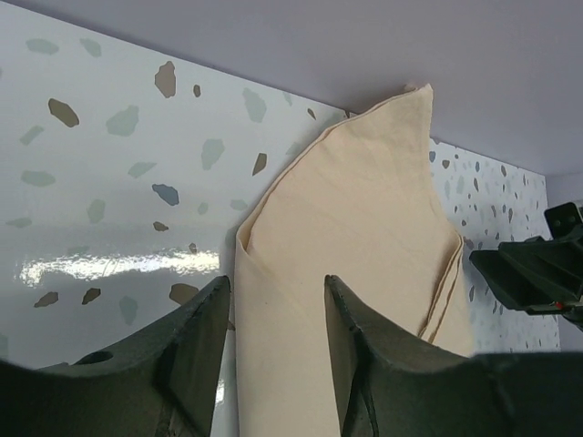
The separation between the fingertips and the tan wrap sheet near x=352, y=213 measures 15 centimetres.
